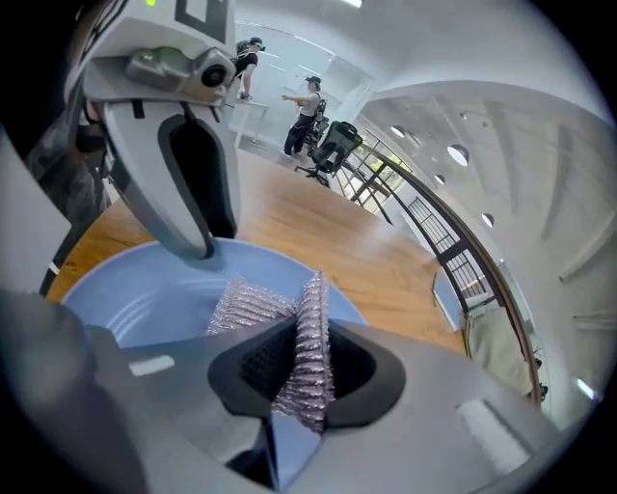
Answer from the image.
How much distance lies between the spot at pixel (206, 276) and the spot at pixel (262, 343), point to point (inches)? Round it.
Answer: Approximately 3 inches.
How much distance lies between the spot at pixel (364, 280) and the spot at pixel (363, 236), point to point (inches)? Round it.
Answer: Approximately 5 inches.
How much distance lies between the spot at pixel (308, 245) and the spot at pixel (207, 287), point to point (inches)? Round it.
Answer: Approximately 5 inches.
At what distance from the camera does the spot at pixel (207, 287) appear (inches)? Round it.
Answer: About 4 inches.
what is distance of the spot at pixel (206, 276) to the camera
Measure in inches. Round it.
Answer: The spot at pixel (206, 276) sits about 4 inches away.
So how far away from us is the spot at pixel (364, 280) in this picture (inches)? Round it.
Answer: Somewhere near 8 inches.
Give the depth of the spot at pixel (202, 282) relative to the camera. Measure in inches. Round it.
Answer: 4 inches from the camera.
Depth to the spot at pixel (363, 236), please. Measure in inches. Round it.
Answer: Around 11 inches.
